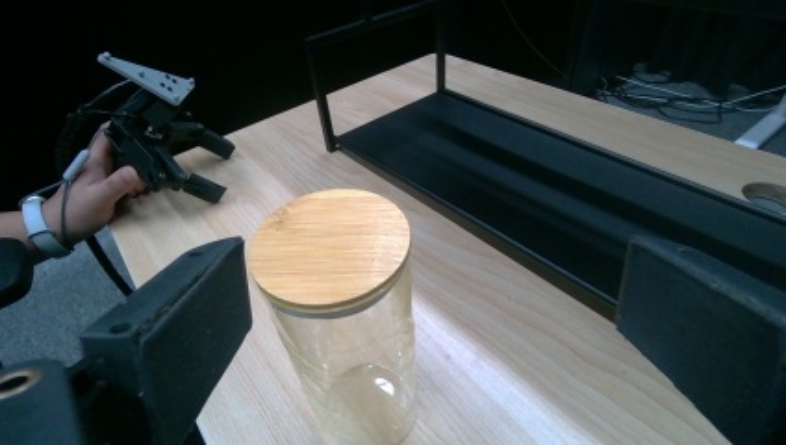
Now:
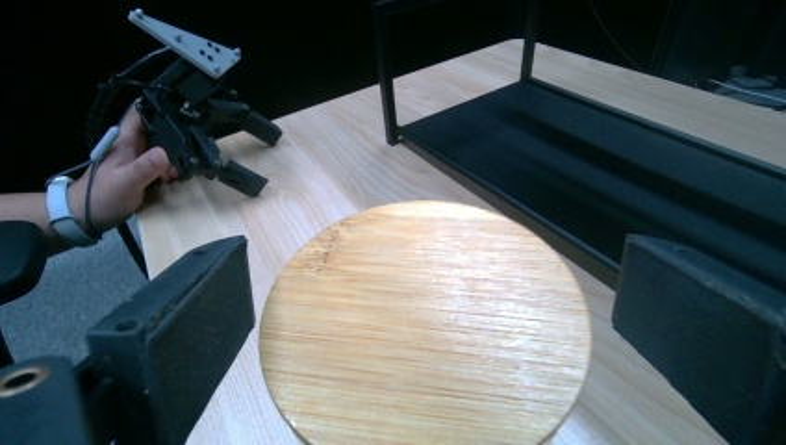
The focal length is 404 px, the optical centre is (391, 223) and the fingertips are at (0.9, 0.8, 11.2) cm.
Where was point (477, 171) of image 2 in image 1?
[401, 171]
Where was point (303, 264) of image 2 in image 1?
[260, 231]
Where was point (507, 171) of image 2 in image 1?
[425, 169]
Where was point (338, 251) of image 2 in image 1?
[288, 219]
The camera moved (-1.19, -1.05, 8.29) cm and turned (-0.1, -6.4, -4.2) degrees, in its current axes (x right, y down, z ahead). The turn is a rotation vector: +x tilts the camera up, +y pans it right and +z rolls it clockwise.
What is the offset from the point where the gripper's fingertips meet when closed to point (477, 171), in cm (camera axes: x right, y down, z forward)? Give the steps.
Match in image 1: (401, 171)
Lens distortion: small
Corrected for the turn = (401, 171) rotated by (0.1, 6.4, 4.2) degrees = (450, 172)
Disparity in x = 450 − 477 = -27 px
Pixels from centre = 450 − 391 = 59 px
Depth = (focal length × move right − pixels from centre × move ahead) ÷ disparity = (404 × (-1.19) − 59 × 8.29) ÷ (-27) = (-480.76 − 489.11) ÷ (-27) = -969.87 ÷ (-27) = 35.9 cm
Right of the camera = (x − centre x) × depth ÷ focal length = (477 − 391) × 35.9 ÷ 404 = 7.6 cm
Down from the camera = (y − centre y) × depth ÷ focal length = (171 − 223) × 35.9 ÷ 404 = -4.6 cm
Offset = (right, down, depth) − fingertips = (7.6, -4.6, 35.9) − (0.9, 0.8, 11.2) = (6.7, -5.4, 24.7) cm
Is that point where the fingertips would close? no
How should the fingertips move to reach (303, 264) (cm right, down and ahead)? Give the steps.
Match in image 1: (260, 231)
Lens distortion: small
Corrected for the turn = (260, 231) rotated by (0.1, 6.4, 4.2) degrees = (308, 222)
Disparity in y = 222 − 264 = -42 px
Pixels from centre = 222 − 223 = -1 px
Depth = (focal length × move down − pixels from centre × move ahead) ÷ disparity = (404 × (-1.05) − (-1) × 8.29) ÷ (-42) = (-424.2 − (-8.29)) ÷ (-42) = -415.91 ÷ (-42) = 9.9 cm
Right of the camera = (x − centre x) × depth ÷ focal length = (303 − 391) × 9.9 ÷ 404 = -2.2 cm
Down from the camera = (y − centre y) × depth ÷ focal length = (264 − 223) × 9.9 ÷ 404 = 1.0 cm
Offset = (right, down, depth) − fingertips = (-2.2, 1.0, 9.9) − (0.9, 0.8, 11.2) = (-3.1, 0.2, -1.3) cm
Is that point where the fingertips would close? maybe
